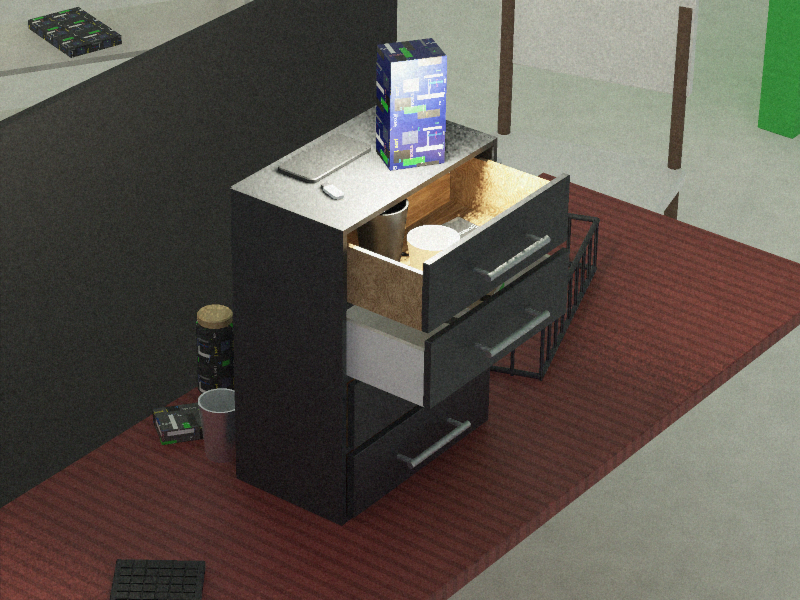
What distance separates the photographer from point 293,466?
12.943ft

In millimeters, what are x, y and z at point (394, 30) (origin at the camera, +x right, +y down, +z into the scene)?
(-11, -518, 5042)

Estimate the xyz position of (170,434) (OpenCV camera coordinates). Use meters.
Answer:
(-0.359, 0.211, 4.109)

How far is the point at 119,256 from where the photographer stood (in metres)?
4.584

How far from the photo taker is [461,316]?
3.746 m

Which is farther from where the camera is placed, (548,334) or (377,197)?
(548,334)

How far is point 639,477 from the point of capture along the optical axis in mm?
5272

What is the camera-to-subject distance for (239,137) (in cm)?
475.3

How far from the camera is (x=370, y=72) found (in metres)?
5.022

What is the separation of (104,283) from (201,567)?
899 millimetres

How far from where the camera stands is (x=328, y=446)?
12.725ft

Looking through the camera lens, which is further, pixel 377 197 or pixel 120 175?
pixel 120 175

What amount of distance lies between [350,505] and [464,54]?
3247 mm

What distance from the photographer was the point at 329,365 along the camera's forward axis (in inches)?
149.89

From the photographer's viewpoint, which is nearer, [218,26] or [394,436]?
[394,436]

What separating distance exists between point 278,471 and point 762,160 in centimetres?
281.4

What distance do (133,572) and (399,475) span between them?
0.454 m
